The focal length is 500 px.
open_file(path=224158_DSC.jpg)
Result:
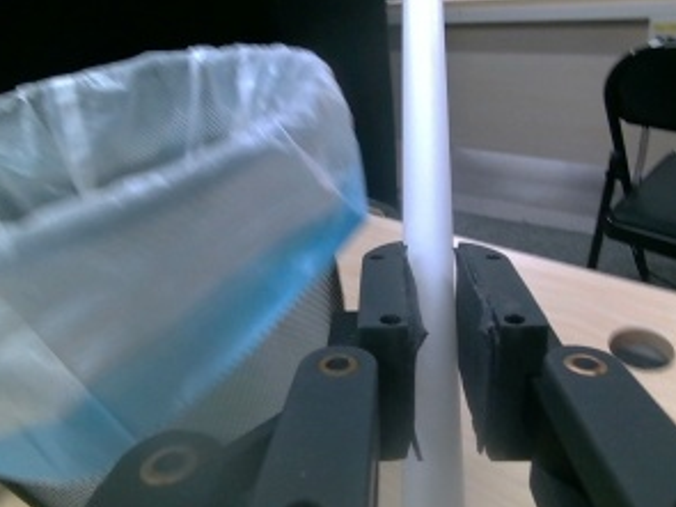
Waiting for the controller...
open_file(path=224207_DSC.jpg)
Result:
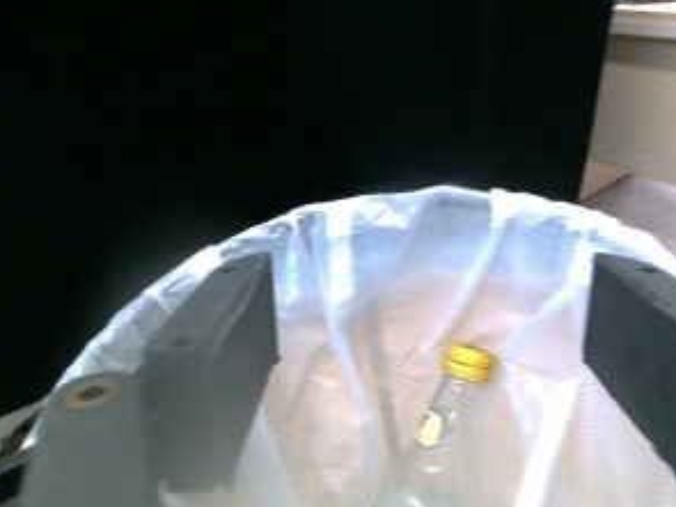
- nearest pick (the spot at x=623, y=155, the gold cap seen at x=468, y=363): The gold cap seen at x=468, y=363.
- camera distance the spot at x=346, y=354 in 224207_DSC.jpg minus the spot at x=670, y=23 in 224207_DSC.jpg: -1.020 meters.
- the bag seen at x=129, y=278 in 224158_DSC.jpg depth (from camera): 0.154 meters.
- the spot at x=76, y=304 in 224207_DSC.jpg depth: 1.068 meters.
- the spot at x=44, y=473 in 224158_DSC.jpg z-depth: 0.166 meters.
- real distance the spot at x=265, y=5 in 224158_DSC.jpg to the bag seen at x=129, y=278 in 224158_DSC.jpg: 1.444 meters.
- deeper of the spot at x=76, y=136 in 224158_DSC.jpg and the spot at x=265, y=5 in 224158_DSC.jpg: The spot at x=265, y=5 in 224158_DSC.jpg.
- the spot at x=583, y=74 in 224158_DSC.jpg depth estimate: 1.401 meters.
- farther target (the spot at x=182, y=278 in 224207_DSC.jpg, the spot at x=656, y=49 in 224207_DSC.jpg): The spot at x=656, y=49 in 224207_DSC.jpg.
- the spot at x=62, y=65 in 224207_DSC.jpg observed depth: 0.903 meters.
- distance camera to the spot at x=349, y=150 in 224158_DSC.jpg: 0.208 meters.
